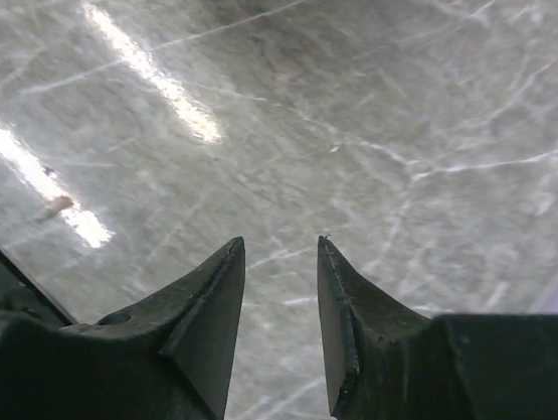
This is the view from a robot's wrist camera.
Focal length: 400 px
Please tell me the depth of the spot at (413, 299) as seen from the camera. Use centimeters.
38.5
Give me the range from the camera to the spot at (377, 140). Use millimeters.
395
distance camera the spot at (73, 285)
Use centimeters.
35.6
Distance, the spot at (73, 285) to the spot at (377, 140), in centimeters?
31.6
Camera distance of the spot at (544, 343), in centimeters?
3.1
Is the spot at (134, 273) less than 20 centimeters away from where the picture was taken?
Nope.
